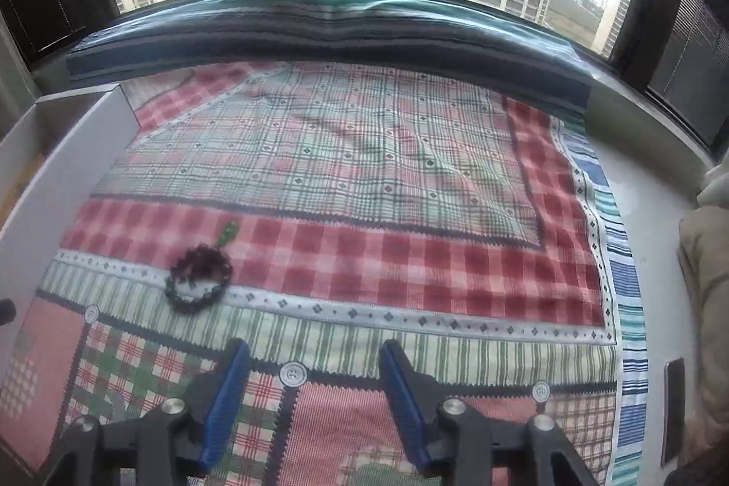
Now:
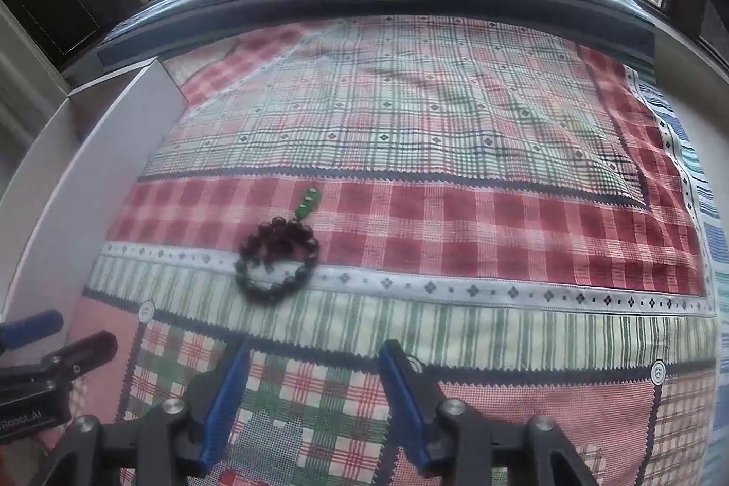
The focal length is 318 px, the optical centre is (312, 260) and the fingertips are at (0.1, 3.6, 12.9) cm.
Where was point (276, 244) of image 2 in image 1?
[199, 266]
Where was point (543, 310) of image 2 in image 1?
[415, 333]
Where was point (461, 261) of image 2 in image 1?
[346, 289]
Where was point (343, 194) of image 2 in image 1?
[257, 228]
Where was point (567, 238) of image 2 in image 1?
[447, 274]
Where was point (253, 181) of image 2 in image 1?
[186, 211]
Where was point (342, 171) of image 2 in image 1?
[258, 208]
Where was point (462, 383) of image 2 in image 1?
[340, 387]
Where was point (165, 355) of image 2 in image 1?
[105, 351]
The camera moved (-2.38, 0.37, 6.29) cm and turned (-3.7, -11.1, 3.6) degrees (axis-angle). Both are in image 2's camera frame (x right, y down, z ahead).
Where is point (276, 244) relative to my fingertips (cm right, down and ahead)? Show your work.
Same point in image 1: (199, 266)
Lens distortion: too large to triangulate
Estimated depth ≈ 27.0 cm
Right of the camera = (x − centre x) × depth ÷ focal length = (276 − 312) × 27.0 ÷ 318 = -3.1 cm
Down from the camera = (y − centre y) × depth ÷ focal length = (244 − 260) × 27.0 ÷ 318 = -1.4 cm
Offset = (right, down, depth) − fingertips = (-3.1, -1.4, 27.0) − (0.1, 3.6, 12.9) = (-3.2, -5.0, 14.1) cm
Would the fingertips close on that exact spot? no
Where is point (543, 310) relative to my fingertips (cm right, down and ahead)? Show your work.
Same point in image 1: (415, 333)
Lens distortion: too large to triangulate
Estimated depth ≈ 18.8 cm
Right of the camera ≈ 17.2 cm
Down from the camera ≈ 3.7 cm
Offset = (right, down, depth) − fingertips = (17.2, 3.7, 18.8) − (0.1, 3.6, 12.9) = (17.1, 0.1, 5.9) cm
Would the fingertips close on that exact spot? no
